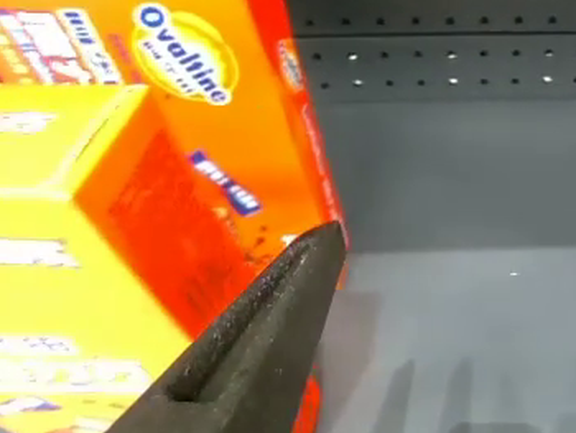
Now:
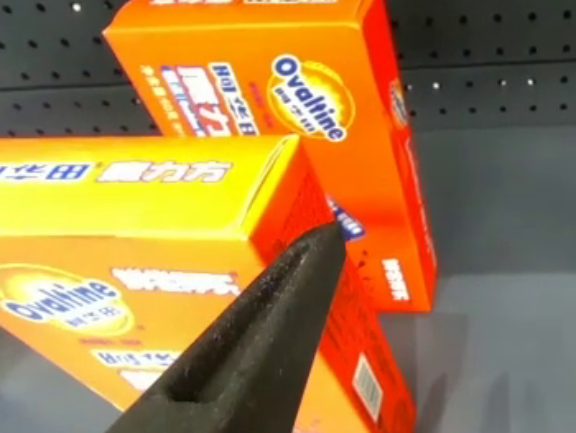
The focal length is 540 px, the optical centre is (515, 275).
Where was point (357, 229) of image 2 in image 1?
[253, 203]
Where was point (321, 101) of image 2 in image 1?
[197, 58]
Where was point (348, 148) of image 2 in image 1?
[233, 113]
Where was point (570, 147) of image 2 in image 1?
[489, 123]
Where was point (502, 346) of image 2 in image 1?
[414, 326]
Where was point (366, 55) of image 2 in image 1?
[246, 7]
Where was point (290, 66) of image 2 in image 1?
[157, 17]
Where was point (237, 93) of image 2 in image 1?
[98, 45]
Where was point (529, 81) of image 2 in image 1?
[448, 54]
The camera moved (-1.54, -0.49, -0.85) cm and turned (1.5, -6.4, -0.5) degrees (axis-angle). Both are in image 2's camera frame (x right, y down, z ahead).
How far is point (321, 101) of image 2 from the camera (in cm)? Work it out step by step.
Match in image 1: (197, 58)
Lens distortion: too large to triangulate
Depth by eye: about 23.2 cm
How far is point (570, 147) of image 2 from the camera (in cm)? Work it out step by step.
Match in image 1: (489, 123)
Lens distortion: small
With the camera's turn undone = (489, 123) rotated by (-1.5, 6.4, 0.5) degrees = (551, 138)
Parallax in x = 551 - 570 = -19 px
Pixels from centre = 551 - 515 = 36 px
Depth = (focal length * move right - pixels from centre * move ahead) / parallax = (540 * (-1.54) - 36 * (-0.85)) / (-19) = (-831.6 - (-30.6)) / (-19) = -801 / (-19) = 42.2 cm
